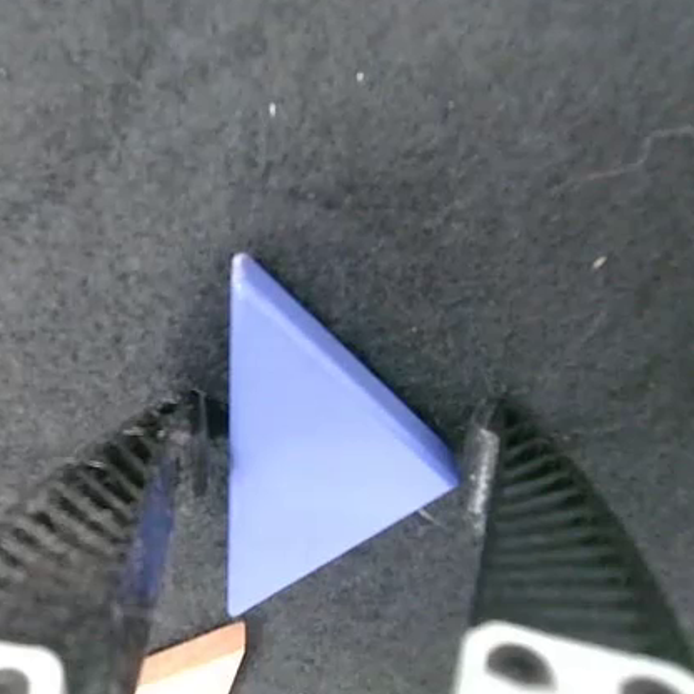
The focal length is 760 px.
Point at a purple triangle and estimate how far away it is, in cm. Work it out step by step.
Location: (336, 461)
Endpoints: (231, 434), (436, 436)
Apparent size = sqrt((436 - 231)^2 + (436 - 434)^2) = 205 px
True size ≈ 3.2 cm
Depth = focal length * true size / apparent size = 760 * 3.2 / 205 = 11.9 cm
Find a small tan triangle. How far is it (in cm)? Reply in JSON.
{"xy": [184, 681], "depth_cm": 14.3}
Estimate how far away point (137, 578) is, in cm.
9.5
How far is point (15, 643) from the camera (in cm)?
7.8
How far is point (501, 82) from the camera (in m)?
0.09
